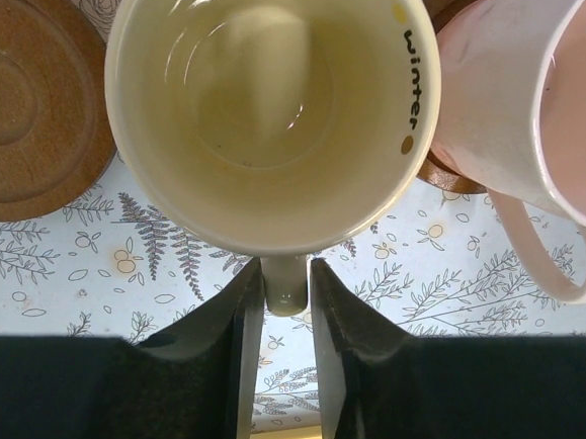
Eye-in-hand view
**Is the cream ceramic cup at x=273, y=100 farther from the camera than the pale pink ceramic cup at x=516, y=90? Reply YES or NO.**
YES.

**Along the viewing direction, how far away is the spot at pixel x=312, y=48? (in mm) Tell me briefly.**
Around 134 millimetres.

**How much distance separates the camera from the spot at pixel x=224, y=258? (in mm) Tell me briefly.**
211 millimetres.

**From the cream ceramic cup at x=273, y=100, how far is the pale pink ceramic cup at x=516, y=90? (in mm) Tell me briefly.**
Approximately 78 millimetres.

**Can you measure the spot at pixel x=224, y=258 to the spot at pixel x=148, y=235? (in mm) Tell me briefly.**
Just about 41 millimetres.

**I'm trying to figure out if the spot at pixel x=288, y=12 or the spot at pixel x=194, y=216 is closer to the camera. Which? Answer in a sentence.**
The spot at pixel x=194, y=216 is nearer the lens.

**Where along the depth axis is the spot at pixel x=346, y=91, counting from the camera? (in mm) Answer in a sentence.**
It's 131 millimetres away.

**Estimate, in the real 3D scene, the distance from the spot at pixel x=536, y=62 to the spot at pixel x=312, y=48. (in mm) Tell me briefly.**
Just about 68 millimetres.

